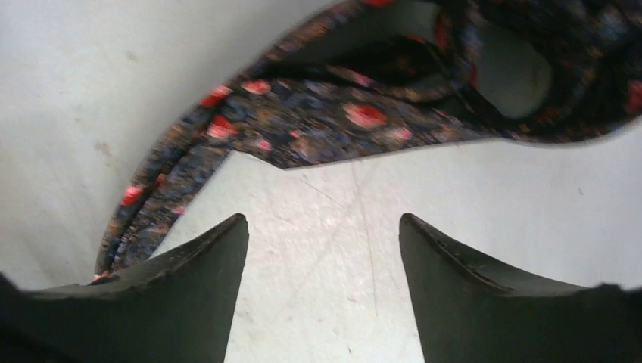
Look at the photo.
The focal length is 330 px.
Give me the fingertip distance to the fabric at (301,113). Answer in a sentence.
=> The straight-line distance between the gripper tips and the fabric is 0.059 meters.
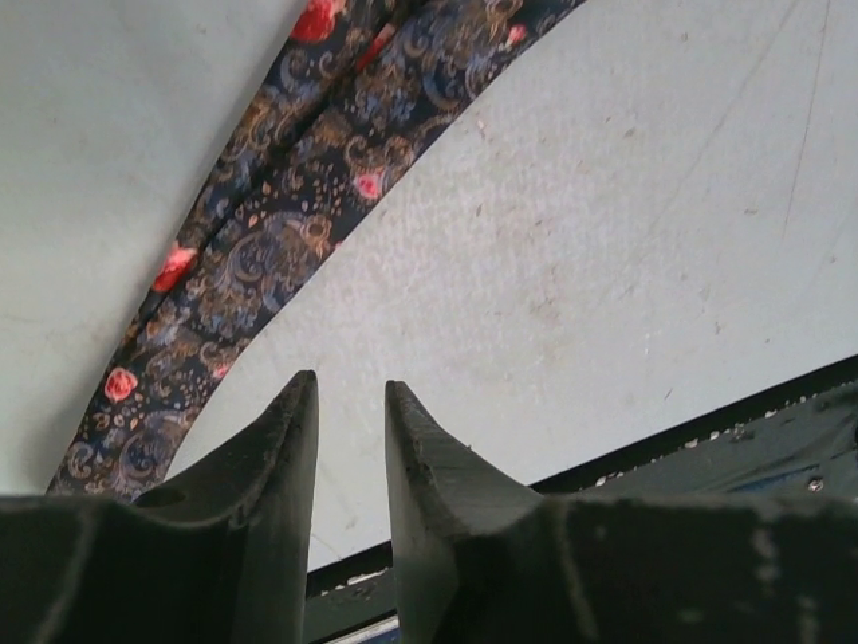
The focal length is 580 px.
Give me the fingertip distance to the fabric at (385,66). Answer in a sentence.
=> The straight-line distance between the gripper tips and the fabric is 0.093 meters.
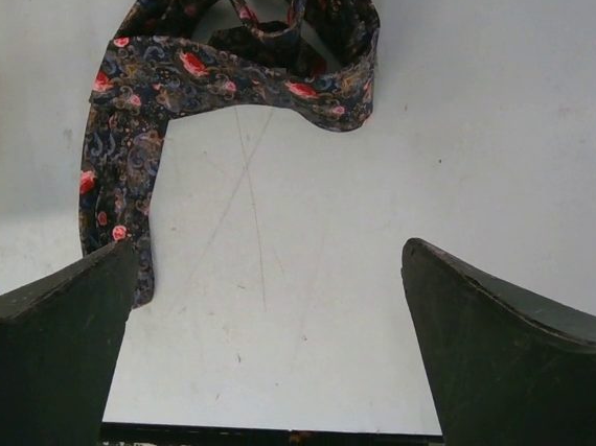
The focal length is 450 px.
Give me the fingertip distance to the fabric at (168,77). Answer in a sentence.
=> The straight-line distance between the gripper tips and the fabric at (168,77) is 0.224 meters.
